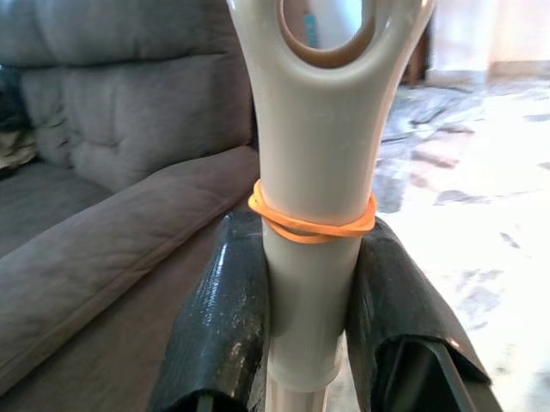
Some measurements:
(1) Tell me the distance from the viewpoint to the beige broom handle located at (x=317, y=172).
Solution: about 5.8 centimetres
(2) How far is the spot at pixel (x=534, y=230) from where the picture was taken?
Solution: about 106.7 centimetres
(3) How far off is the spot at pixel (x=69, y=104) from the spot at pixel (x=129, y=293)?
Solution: about 74.3 centimetres
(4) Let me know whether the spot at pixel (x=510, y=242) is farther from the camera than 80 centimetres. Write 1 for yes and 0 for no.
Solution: 1
